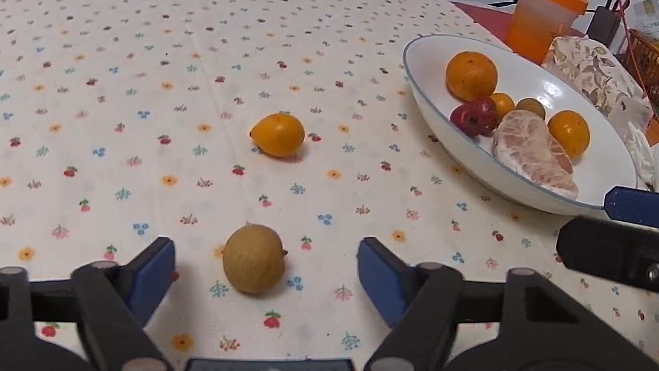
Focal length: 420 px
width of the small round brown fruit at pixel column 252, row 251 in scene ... 2.5cm.
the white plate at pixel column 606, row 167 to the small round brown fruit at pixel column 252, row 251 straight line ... 28.7cm.
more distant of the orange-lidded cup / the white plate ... The orange-lidded cup.
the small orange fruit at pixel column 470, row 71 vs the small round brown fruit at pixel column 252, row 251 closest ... The small round brown fruit.
